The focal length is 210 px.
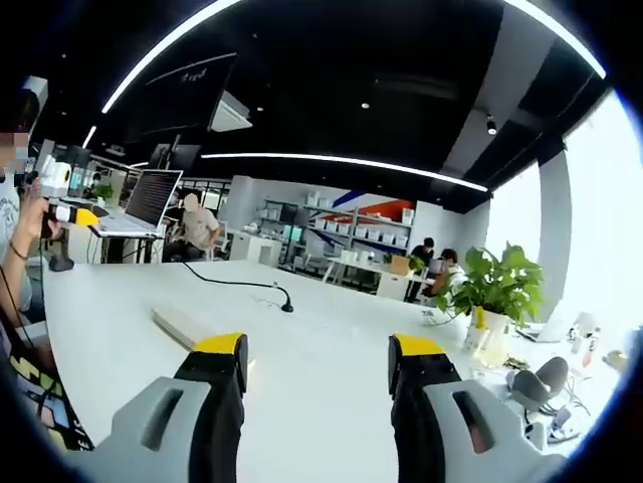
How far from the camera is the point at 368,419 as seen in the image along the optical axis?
0.692 feet

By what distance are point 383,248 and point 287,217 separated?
7.707 feet

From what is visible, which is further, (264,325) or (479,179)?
(479,179)

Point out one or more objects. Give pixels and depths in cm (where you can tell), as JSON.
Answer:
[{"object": "potted plant", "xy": [490, 303], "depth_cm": 47.8}, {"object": "case", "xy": [186, 328], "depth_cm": 29.4}, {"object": "black cable", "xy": [234, 282]}]

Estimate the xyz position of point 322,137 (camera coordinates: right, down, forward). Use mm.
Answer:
(53, -1950, 3666)

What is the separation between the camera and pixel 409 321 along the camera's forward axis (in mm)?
718

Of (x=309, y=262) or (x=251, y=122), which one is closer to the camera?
(x=251, y=122)

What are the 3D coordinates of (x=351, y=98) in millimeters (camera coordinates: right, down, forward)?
(431, -1922, 2367)

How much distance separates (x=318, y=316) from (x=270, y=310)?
0.148 m

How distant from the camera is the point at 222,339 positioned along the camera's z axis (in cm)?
9.0

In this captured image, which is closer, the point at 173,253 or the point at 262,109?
the point at 173,253

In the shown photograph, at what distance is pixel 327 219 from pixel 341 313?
4758mm

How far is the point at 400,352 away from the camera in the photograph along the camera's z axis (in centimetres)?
8.2

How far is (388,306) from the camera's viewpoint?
90.7cm

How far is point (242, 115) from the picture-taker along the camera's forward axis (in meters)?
2.725

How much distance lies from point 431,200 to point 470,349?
5.181 metres

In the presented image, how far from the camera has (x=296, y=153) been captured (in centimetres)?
399.5

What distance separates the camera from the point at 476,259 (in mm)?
581
